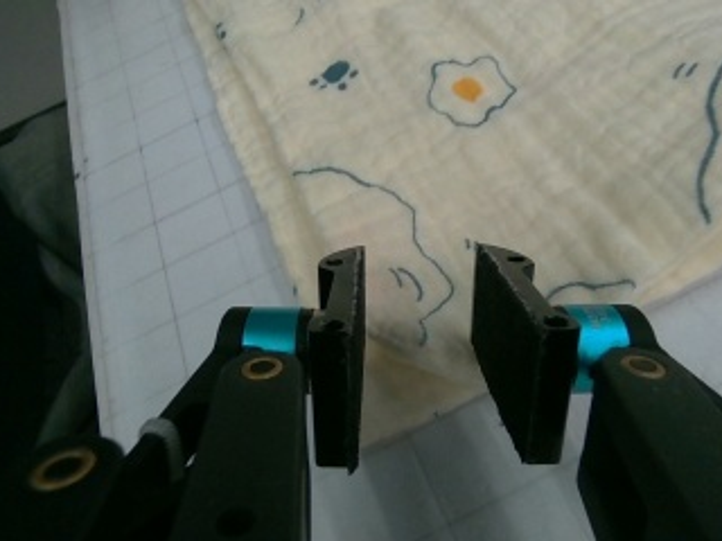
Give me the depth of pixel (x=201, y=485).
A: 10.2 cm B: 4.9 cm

B

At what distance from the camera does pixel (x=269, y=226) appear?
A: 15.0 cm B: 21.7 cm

A

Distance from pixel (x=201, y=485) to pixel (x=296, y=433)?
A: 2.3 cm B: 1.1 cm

B

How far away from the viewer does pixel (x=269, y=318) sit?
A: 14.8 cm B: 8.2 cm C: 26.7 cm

B

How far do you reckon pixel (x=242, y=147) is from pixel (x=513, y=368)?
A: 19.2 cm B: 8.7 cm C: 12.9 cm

C

